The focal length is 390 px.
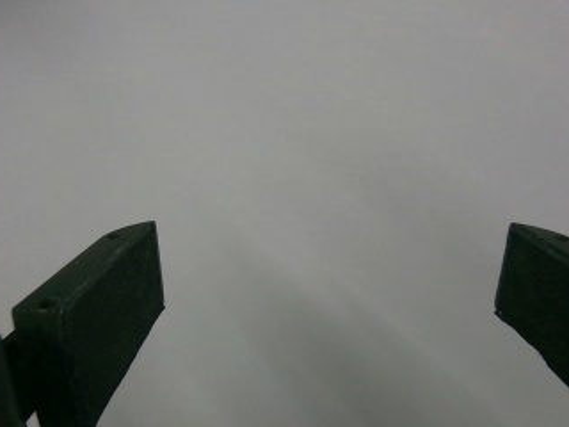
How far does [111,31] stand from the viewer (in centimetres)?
22.6

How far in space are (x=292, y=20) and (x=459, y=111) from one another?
117 mm

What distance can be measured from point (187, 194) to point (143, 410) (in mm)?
82

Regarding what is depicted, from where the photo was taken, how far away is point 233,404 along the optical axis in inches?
4.88

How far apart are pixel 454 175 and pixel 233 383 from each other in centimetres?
13.4

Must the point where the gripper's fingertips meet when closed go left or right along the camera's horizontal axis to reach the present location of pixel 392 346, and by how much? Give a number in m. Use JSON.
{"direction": "right", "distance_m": 0.026}

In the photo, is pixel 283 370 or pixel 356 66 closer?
pixel 283 370

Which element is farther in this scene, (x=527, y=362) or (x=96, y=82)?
(x=96, y=82)

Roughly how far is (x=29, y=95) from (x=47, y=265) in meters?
0.099

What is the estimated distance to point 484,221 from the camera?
6.60 inches

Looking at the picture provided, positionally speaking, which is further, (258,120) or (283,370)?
(258,120)

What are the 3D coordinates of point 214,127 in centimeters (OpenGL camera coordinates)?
(-3.4, 4.2, -18.8)

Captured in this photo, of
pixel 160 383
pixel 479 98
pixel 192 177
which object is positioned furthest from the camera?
pixel 479 98

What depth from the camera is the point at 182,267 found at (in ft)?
0.483

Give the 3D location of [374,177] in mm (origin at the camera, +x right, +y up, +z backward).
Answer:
(41, 17, -176)

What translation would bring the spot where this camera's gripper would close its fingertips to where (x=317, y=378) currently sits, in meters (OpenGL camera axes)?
(-0.001, -0.049, -0.017)

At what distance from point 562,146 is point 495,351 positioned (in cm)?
12.6

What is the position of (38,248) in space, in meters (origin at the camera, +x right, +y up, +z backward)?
(-0.094, -0.013, -0.150)

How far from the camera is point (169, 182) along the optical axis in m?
0.169

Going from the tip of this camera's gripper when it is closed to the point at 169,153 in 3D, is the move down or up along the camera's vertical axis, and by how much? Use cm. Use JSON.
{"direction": "up", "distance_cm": 3.4}

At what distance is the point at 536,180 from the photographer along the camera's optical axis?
0.604 feet

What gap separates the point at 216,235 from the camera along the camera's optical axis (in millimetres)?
156

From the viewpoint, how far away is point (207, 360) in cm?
13.0

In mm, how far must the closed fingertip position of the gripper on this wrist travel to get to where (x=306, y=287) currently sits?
40

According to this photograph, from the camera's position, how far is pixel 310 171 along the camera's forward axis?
0.176m

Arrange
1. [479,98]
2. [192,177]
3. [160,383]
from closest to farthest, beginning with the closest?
[160,383]
[192,177]
[479,98]

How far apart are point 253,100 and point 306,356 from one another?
129 millimetres
